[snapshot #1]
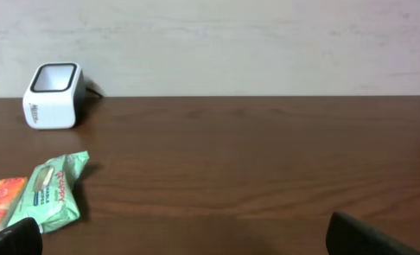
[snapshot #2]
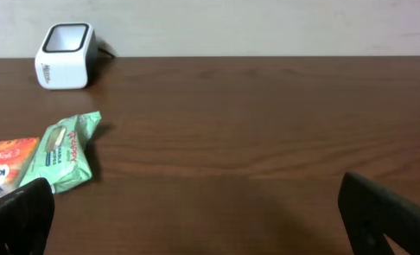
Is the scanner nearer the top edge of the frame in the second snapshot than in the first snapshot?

yes

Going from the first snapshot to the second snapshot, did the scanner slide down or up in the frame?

up

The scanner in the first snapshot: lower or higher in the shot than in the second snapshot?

lower

